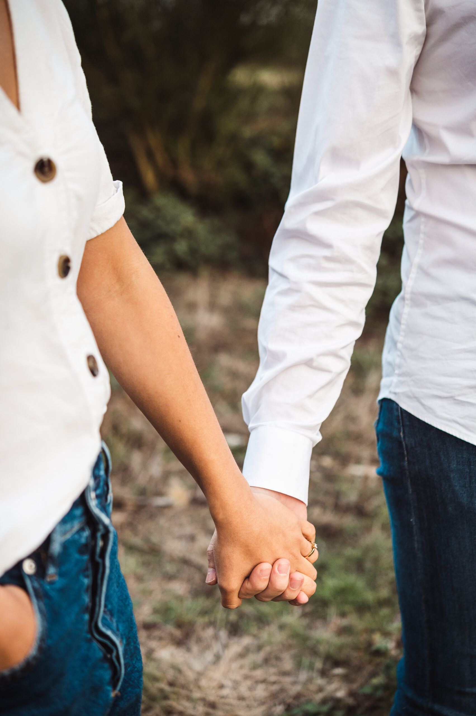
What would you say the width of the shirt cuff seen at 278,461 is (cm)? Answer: Just about 8.9 centimeters.
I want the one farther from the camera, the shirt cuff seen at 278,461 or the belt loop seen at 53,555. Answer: The shirt cuff is the farther one.
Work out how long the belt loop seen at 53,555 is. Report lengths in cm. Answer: I'd say 4.9 centimeters.
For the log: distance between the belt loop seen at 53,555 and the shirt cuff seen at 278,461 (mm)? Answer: About 384 millimeters apart.
